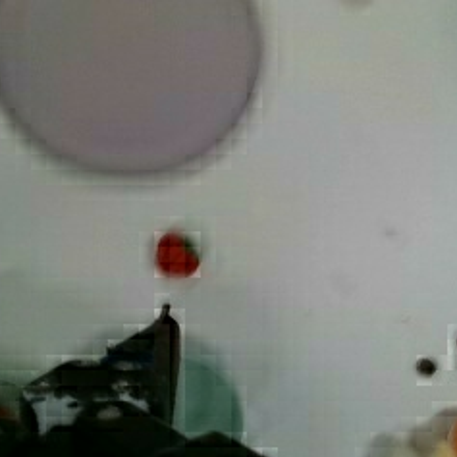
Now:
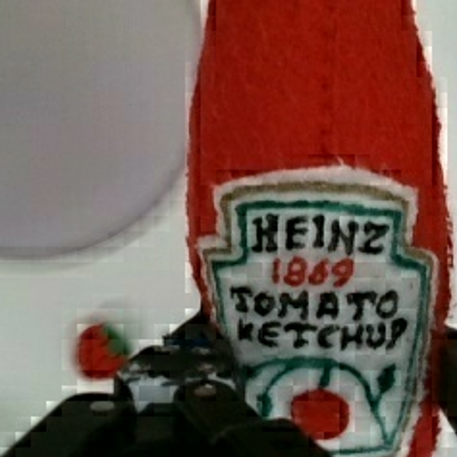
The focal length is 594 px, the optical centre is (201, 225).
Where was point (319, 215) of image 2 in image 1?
out of view
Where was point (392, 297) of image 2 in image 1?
out of view
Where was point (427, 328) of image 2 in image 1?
moved
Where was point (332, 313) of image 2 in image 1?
out of view
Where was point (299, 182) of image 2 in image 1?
out of view
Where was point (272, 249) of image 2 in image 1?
out of view
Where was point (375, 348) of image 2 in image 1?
out of view
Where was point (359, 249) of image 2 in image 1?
out of view
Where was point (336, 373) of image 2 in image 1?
out of view
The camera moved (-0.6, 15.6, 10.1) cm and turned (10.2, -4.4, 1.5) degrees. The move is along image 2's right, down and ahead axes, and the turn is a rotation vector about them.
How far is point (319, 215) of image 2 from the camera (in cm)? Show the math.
Match in image 1: out of view, so can't triangulate
Depth by eye ≈ 12.4 cm
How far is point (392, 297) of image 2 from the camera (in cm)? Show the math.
Match in image 1: out of view, so can't triangulate
Depth by eye ≈ 13.1 cm
